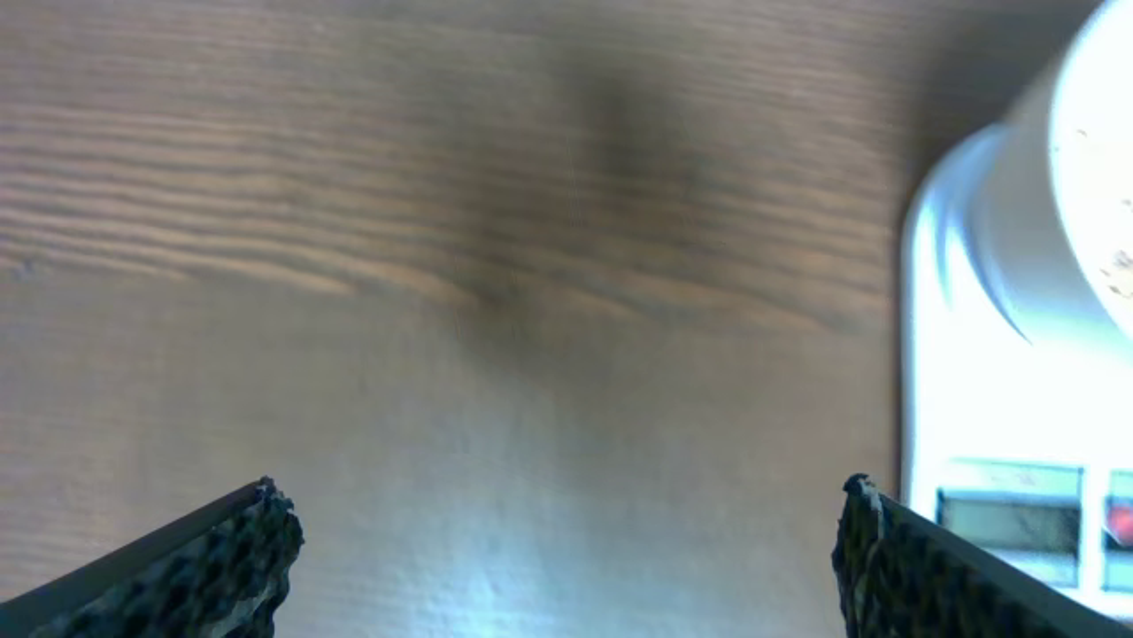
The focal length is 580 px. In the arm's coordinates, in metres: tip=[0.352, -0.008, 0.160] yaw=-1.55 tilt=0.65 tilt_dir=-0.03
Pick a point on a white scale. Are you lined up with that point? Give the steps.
White scale: pixel (1017, 410)
Where the gripper would land, going straight down: (551, 465)
Error right in the image ≈ 0.202 m
Error up in the image ≈ 0.026 m
Image right, in the arm's axes = (cos(yaw), sin(yaw)) = (cos(-1.55), sin(-1.55)) = (0.021, -1.000)
Image up, in the arm's axes = (-sin(yaw), cos(yaw)) = (1.000, 0.021)
Move = error right × image right + error up × image up = 0.202 × (0.021, -1.000) + 0.026 × (1.000, 0.021) = (0.030, -0.201) m
New position = tip + move = (0.352, -0.008) + (0.030, -0.201) = (0.382, -0.209) m
Length of the move = √(0.030² + (-0.201)²) = 0.203 m
Lined up (within 0.02 m)? 0.203 ≥ 0.02, so no
